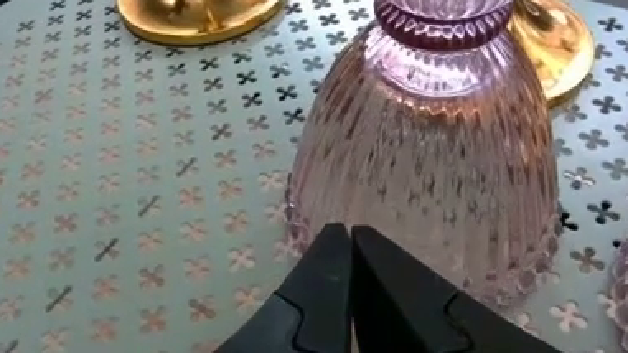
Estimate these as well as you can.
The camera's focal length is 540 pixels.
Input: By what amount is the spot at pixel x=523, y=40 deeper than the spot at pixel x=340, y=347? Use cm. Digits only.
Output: 9.7
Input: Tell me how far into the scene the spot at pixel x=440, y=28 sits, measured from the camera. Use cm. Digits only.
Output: 9.7
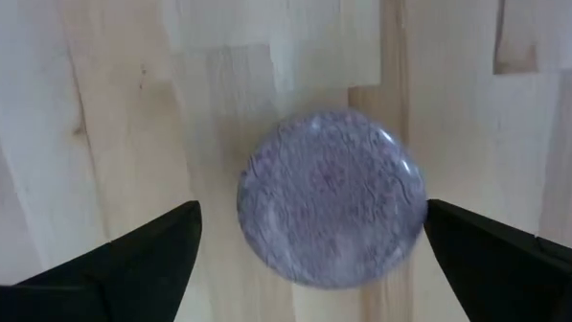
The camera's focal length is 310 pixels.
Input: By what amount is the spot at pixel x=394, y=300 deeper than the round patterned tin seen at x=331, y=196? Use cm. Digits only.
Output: 5.3
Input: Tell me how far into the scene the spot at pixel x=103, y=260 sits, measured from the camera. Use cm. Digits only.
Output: 6.6
